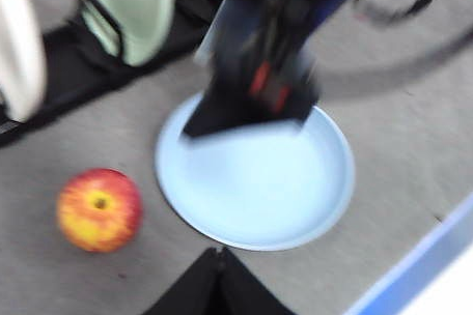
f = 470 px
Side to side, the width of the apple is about 74 mm.
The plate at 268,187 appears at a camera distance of 483 mm.
